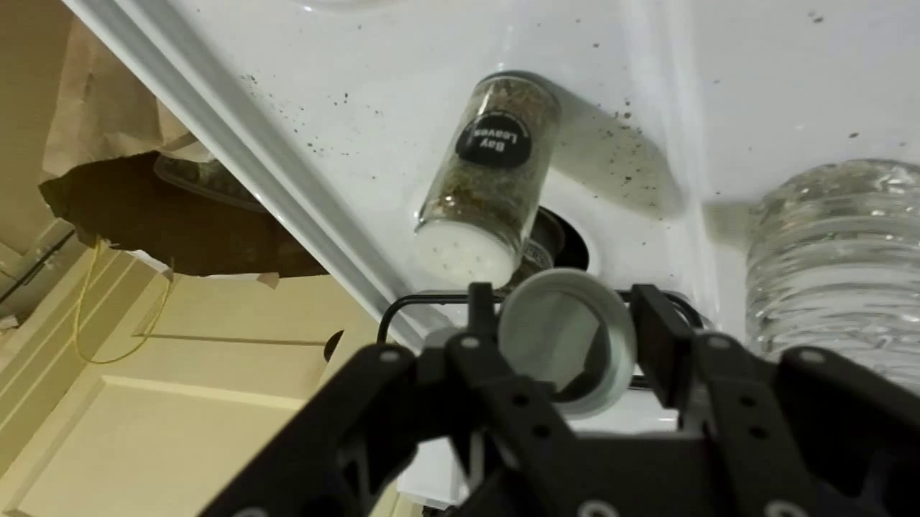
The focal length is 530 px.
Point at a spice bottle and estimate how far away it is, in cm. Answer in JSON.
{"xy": [477, 212], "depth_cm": 17.9}
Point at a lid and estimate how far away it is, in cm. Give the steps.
Pixel: (464, 255)
Edge pixels: (416, 231), (510, 277)
Span in pixels = sqrt((510 - 416)^2 + (277 - 231)^2) = 105 px
Physical span: about 3.8 cm
Depth = focal length * physical span / span in pixels = 530 * 3.8 / 105 = 19.2 cm
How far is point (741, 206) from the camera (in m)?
0.221
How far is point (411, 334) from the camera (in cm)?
45.0
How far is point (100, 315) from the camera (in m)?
1.191
